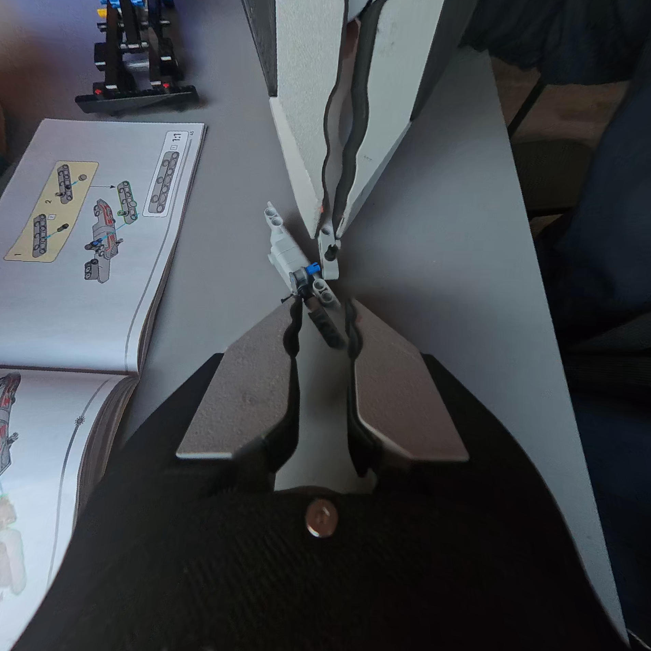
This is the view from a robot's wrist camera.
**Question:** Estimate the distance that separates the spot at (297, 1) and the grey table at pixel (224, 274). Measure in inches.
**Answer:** approximately 5.0 in

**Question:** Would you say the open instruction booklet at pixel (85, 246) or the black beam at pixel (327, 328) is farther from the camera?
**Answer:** the open instruction booklet

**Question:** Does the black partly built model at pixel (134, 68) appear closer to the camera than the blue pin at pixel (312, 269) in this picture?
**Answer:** no

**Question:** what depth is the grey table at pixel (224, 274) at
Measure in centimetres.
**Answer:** approximately 17.6 cm

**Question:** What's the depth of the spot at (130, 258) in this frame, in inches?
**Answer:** approximately 6.9 in

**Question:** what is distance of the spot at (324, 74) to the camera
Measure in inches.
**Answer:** approximately 4.3 in

